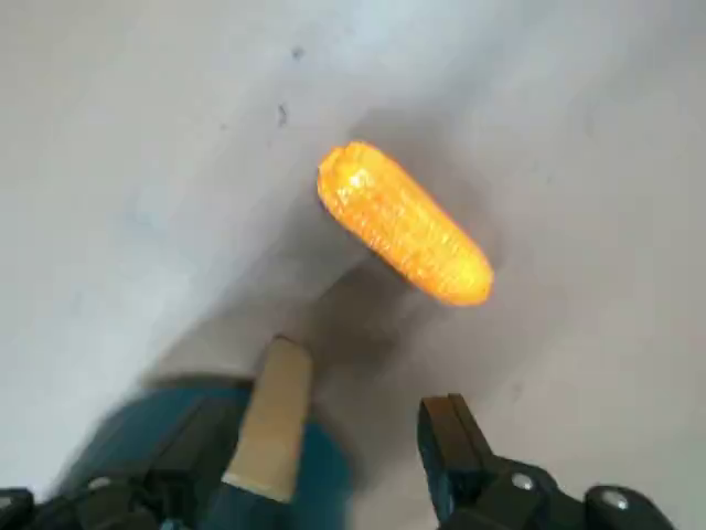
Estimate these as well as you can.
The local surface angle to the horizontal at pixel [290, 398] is 90 degrees.
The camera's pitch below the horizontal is 67 degrees.
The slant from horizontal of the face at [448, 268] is 11 degrees.
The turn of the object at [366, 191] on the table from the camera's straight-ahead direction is 50 degrees.
